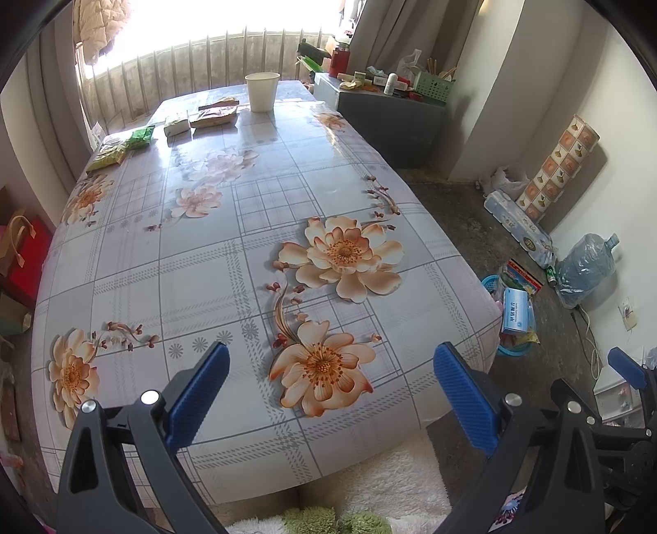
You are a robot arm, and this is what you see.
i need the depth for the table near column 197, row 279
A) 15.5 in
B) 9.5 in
B) 9.5 in
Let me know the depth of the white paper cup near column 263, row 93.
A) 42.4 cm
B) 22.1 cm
A) 42.4 cm
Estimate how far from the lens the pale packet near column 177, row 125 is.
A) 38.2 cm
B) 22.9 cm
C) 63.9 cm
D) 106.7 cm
A) 38.2 cm
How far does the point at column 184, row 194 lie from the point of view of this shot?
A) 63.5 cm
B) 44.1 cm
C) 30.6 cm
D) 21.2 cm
C) 30.6 cm
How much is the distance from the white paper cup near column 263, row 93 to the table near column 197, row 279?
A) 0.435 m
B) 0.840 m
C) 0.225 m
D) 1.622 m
A) 0.435 m
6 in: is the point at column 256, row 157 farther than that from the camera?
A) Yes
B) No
A) Yes
